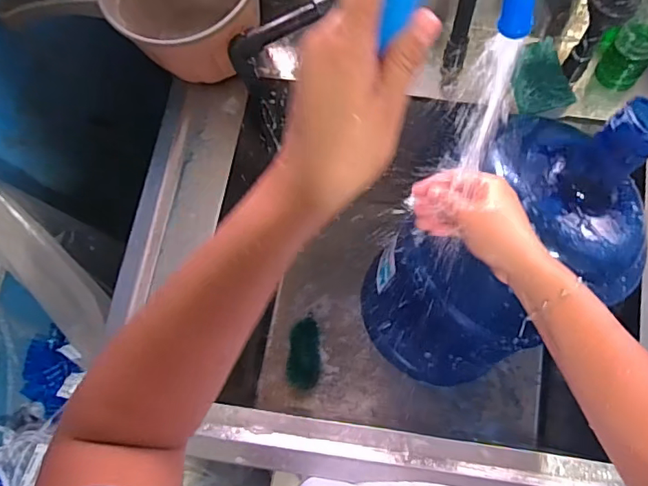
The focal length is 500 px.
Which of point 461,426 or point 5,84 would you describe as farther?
point 461,426

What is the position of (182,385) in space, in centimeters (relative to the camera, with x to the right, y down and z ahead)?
(-8.3, 8.9, 30.9)

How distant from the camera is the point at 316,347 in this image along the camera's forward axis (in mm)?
931

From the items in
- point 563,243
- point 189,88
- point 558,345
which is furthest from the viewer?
point 189,88

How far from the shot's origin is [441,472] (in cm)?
51.9

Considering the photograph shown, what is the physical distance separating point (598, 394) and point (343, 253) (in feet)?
2.113

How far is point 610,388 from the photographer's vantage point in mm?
339

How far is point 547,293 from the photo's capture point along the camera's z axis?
0.373 meters

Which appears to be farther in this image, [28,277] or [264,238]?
[28,277]

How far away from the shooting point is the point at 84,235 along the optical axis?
0.762m

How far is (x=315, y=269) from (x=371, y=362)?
20.8 cm

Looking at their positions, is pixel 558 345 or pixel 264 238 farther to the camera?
pixel 558 345

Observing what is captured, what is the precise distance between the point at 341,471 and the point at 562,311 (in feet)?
1.005

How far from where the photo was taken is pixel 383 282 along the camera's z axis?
72.0cm

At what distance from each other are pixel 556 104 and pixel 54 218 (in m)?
0.661

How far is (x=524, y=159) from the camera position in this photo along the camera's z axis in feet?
1.698

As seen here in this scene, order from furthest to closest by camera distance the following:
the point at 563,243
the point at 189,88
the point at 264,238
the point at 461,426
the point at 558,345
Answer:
the point at 461,426, the point at 189,88, the point at 563,243, the point at 558,345, the point at 264,238

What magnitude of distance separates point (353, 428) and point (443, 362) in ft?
0.657

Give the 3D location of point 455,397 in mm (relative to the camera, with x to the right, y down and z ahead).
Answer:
(245, 288, 876)

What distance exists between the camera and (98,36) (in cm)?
79.7

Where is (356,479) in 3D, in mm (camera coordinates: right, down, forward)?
(38, 262, 527)

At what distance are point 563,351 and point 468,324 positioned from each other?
224 millimetres

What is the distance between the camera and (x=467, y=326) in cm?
59.7
